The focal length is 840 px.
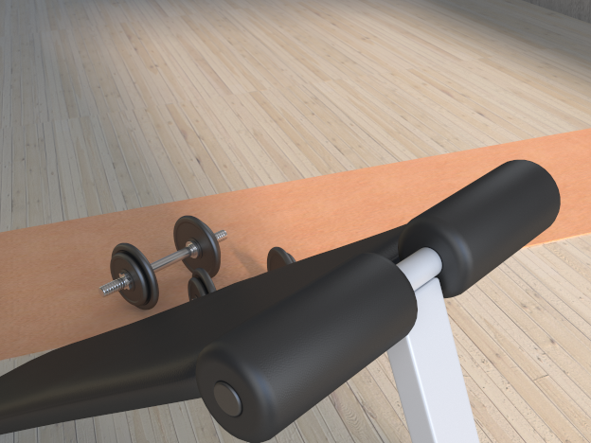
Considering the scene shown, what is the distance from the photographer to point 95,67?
4250 mm

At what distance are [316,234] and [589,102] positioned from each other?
4.95 ft

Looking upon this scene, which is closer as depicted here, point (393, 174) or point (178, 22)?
point (393, 174)

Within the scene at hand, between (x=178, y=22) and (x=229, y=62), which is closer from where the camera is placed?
(x=229, y=62)

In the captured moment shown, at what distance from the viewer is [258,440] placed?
60 centimetres

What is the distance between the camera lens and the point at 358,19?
488cm

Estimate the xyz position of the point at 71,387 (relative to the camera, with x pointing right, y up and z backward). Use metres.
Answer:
(-0.24, -0.18, -0.92)

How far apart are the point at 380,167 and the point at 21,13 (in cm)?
364

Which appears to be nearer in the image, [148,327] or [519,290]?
[148,327]

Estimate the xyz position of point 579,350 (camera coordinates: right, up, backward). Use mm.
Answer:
(623, -284, -1808)

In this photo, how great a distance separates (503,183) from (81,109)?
3071mm

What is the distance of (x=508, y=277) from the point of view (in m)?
2.11

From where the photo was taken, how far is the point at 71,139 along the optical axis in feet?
10.8

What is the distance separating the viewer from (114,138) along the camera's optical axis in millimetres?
3273

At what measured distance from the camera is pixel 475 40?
4.29 metres

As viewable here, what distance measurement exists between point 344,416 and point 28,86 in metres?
2.89

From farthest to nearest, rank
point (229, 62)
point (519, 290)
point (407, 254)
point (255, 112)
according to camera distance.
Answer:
point (229, 62), point (255, 112), point (519, 290), point (407, 254)

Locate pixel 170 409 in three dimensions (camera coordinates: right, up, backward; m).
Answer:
(-0.26, -0.39, -1.73)

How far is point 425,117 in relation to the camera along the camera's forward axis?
10.7ft

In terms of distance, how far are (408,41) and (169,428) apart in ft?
10.2

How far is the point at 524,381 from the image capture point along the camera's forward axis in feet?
5.65

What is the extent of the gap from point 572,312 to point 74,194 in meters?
1.65

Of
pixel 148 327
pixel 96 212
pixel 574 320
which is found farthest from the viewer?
pixel 96 212
